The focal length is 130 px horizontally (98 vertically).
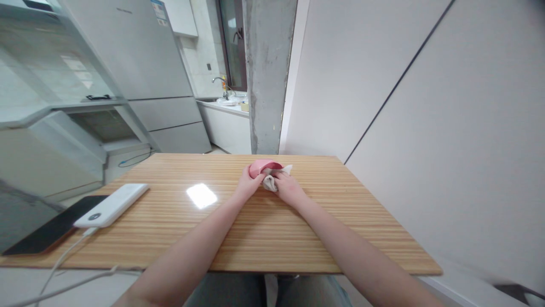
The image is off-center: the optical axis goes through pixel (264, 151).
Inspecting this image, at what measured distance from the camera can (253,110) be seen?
791 millimetres

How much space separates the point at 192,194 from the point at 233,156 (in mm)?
257

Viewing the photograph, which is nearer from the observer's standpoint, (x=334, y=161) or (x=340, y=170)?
(x=340, y=170)

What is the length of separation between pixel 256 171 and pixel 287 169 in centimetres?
10.0

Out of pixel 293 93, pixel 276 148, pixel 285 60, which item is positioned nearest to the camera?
pixel 285 60

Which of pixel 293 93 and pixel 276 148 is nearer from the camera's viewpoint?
pixel 293 93

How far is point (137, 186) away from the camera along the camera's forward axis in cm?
41.5

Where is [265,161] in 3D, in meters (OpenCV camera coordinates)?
(0.003, 0.040, 0.394)

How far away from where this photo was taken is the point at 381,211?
364 millimetres

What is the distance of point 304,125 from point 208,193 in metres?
0.57

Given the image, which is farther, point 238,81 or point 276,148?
point 238,81

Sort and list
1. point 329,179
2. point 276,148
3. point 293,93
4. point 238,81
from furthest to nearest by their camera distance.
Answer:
point 238,81 → point 276,148 → point 293,93 → point 329,179

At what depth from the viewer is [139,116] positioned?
1.16m

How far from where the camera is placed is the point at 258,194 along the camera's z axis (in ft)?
1.33

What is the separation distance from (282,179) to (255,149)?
2.184ft

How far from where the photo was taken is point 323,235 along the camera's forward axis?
27.2 cm

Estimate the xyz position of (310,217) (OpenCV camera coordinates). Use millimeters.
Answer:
(106, 196, 298)

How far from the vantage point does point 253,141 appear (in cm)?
98.3

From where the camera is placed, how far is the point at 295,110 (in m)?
0.66

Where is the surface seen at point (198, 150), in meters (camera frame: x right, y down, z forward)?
(-0.815, -0.017, 1.647)

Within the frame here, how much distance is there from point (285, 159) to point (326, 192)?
0.21m

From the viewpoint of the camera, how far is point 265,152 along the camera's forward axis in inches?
37.18

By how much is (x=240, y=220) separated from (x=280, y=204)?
0.401 feet
